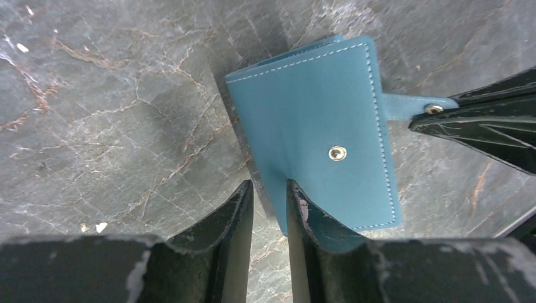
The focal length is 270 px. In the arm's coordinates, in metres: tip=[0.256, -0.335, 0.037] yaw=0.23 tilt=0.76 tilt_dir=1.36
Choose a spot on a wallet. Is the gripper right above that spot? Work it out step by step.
Wallet: at (315, 108)
Going straight down, the gripper lands at: (264, 182)
Error right in the image: about 0.019 m
Error up in the image: about 0.043 m
Image right, in the arm's axes = (cos(yaw), sin(yaw)) = (cos(0.23), sin(0.23)) = (0.974, 0.228)
Image up, in the arm's axes = (-sin(yaw), cos(yaw)) = (-0.228, 0.974)
Move = error right * image right + error up * image up = 0.019 * (0.974, 0.228) + 0.043 * (-0.228, 0.974) = (0.009, 0.046) m
Goal = tip + move = (0.256, -0.335) + (0.009, 0.046) = (0.265, -0.289) m
Distance to move = sqrt(0.009^2 + 0.046^2) = 0.047 m
Lined up (within 0.02 m)? 0.047 >= 0.02, so no
